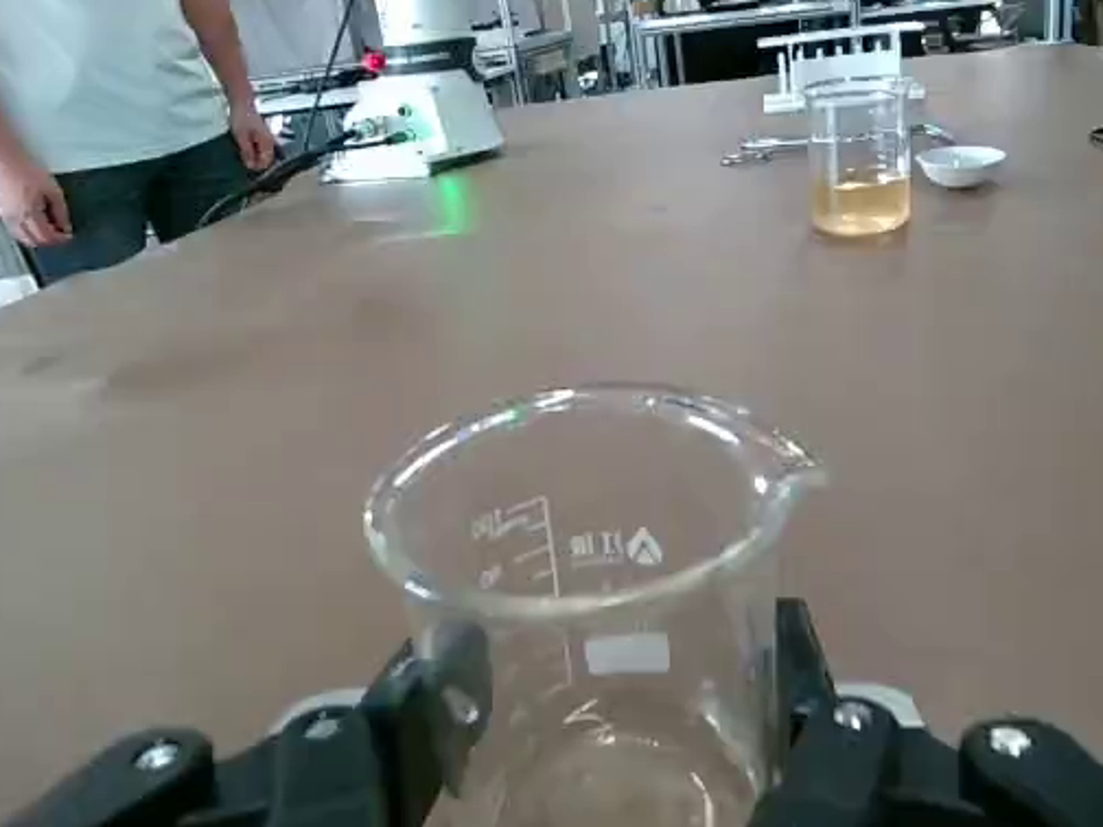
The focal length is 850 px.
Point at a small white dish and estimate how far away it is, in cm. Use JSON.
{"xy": [953, 167], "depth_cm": 65.7}
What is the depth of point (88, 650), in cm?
26.7
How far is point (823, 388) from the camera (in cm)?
38.2
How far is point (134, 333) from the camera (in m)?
0.577
